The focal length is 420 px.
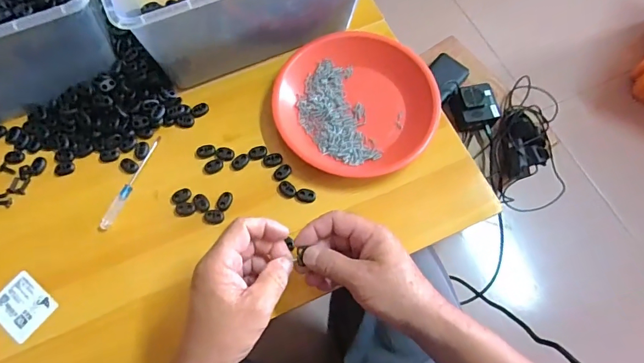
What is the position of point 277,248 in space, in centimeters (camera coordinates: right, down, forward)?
(-4.1, 6.1, 38.4)

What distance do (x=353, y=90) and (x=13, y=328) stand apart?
1.498 feet

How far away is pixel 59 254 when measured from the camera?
0.459 m

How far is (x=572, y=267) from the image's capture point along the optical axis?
1188 millimetres

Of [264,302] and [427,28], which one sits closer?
[264,302]

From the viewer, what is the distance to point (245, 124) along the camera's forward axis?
1.672ft

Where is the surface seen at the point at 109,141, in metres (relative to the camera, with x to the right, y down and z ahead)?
(-0.251, -0.048, 0.495)

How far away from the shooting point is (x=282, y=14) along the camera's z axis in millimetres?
489

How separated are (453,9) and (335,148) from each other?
0.954 meters

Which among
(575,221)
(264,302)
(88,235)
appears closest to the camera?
(264,302)

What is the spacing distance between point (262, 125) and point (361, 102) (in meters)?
0.129

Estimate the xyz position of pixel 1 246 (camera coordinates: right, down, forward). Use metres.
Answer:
(-0.353, 0.072, 0.462)

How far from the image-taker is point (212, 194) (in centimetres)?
48.0

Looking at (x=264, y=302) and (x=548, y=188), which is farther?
(x=548, y=188)

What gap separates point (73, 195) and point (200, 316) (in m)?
0.260

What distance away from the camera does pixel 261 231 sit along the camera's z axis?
366 mm

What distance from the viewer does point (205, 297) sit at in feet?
1.084

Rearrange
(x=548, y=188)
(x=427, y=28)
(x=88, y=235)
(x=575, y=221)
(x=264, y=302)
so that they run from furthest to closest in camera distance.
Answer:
(x=427, y=28) → (x=575, y=221) → (x=548, y=188) → (x=88, y=235) → (x=264, y=302)

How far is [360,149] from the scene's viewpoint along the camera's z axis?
1.617 ft

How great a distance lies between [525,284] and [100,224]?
4.131ft

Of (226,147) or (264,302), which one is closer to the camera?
(264,302)

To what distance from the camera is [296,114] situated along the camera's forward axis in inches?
20.13

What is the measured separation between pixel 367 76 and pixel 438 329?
0.318 metres
